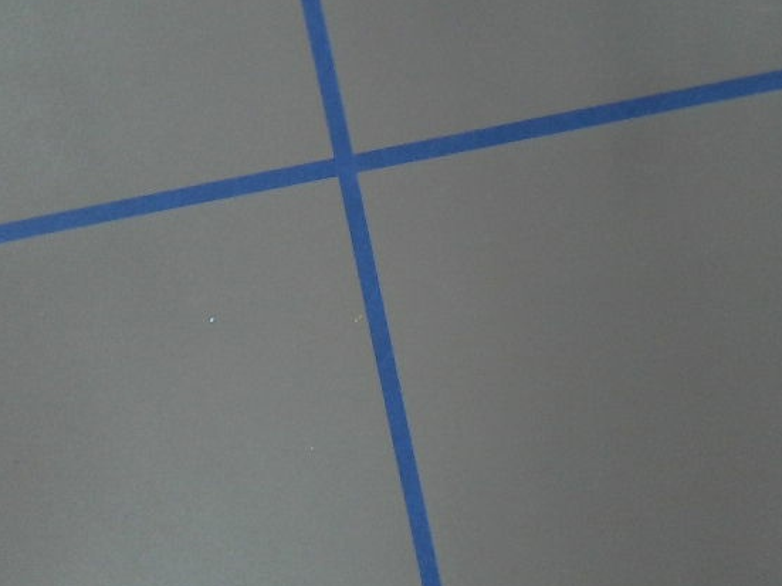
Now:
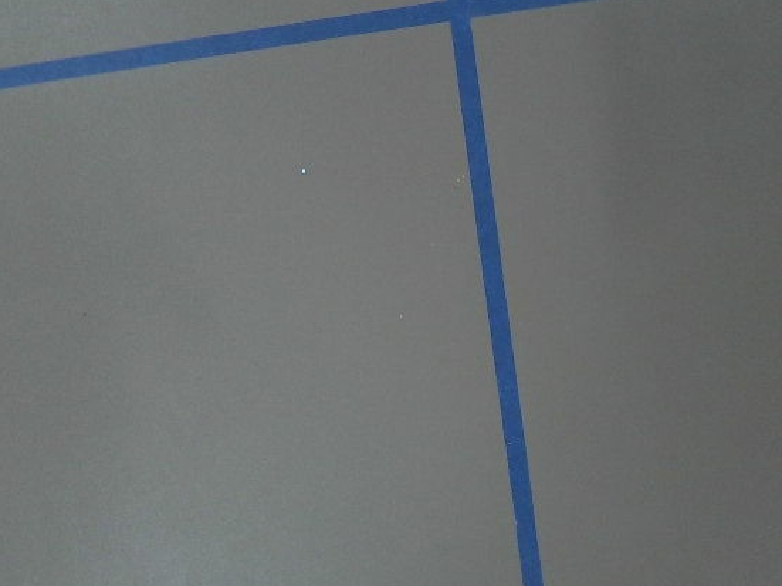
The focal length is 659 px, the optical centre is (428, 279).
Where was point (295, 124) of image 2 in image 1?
[202, 277]
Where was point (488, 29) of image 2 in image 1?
[373, 181]
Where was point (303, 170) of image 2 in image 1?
[211, 319]
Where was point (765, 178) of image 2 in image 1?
[636, 303]
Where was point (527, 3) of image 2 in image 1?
[407, 157]
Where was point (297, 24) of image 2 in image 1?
[198, 186]
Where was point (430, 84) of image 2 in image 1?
[324, 234]
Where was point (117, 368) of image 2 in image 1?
[47, 512]
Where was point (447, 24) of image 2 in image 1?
[336, 179]
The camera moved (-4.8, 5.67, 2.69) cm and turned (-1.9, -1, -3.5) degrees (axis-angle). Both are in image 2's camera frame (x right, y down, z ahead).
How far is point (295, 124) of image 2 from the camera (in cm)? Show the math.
Same point in image 1: (202, 277)
Lens distortion: small
Corrected for the turn = (202, 277) rotated by (1.9, 1, 3.5) degrees = (216, 242)
Shift in y = 242 - 124 = 118 px
Pixels from centre = 242 - 279 = -37 px
Depth = (focal length * move down - pixels from centre * move ahead) / shift = (659 * 5.67 - (-37) * 2.69) / 118 = (3736.53 - (-99.53)) / 118 = 3836.06 / 118 = 32.5 cm
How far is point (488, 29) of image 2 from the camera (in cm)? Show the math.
Same point in image 1: (373, 181)
Lens distortion: small
Corrected for the turn = (373, 181) rotated by (1.9, 1, 3.5) degrees = (391, 156)
Shift in y = 156 - 29 = 127 px
Pixels from centre = 156 - 279 = -123 px
Depth = (focal length * move down - pixels from centre * move ahead) / shift = (659 * 5.67 - (-123) * 2.69) / 127 = (3736.53 - (-330.87)) / 127 = 4067.4 / 127 = 32.0 cm
